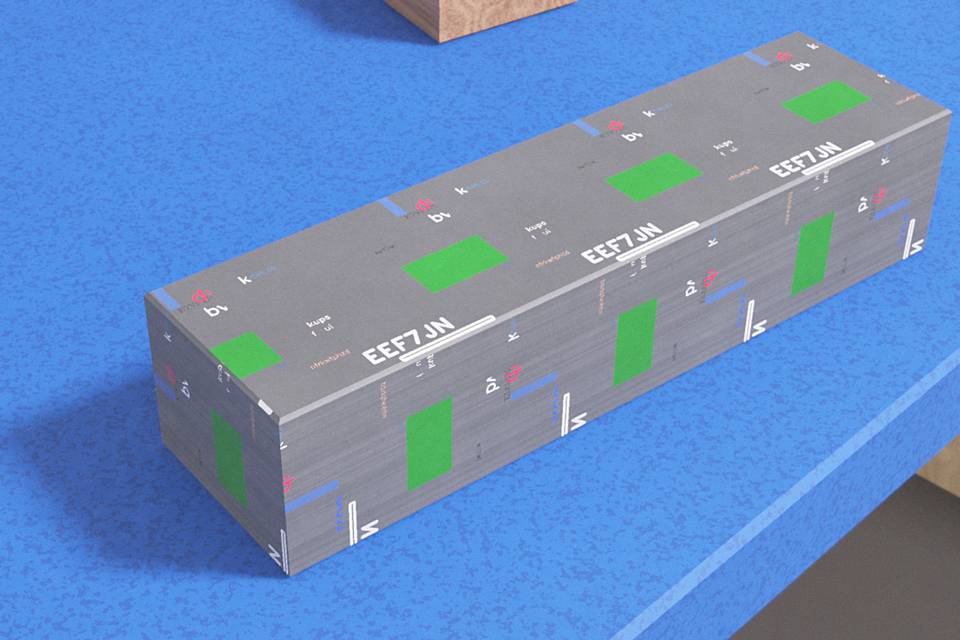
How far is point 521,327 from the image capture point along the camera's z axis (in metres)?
0.335

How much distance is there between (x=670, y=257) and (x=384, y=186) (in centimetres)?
10.7

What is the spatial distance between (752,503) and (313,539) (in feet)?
0.290

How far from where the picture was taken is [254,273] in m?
0.340

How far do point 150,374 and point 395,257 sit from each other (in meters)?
0.068

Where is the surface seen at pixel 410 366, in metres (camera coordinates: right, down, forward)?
(-0.013, 0.008, 0.320)

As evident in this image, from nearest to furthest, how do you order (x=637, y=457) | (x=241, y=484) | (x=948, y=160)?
(x=241, y=484) → (x=637, y=457) → (x=948, y=160)

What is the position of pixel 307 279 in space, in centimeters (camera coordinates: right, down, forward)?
(-3.4, -0.8, 33.9)

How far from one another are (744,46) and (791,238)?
135 millimetres

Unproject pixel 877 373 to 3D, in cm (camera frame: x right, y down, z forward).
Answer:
(8.7, 1.2, 38.1)

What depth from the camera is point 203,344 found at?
322 mm

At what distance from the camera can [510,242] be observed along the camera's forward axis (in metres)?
0.350

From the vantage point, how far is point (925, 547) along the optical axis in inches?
55.62

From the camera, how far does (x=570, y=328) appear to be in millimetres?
345

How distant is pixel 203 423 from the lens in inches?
13.18

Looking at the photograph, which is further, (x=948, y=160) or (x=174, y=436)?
(x=948, y=160)

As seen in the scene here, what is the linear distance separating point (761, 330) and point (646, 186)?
47 mm

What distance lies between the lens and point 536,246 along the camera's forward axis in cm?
34.9

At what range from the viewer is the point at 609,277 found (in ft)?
1.130

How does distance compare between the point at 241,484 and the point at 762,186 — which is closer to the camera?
the point at 241,484

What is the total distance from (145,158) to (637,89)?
0.135 m

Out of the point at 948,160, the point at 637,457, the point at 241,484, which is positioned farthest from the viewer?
the point at 948,160
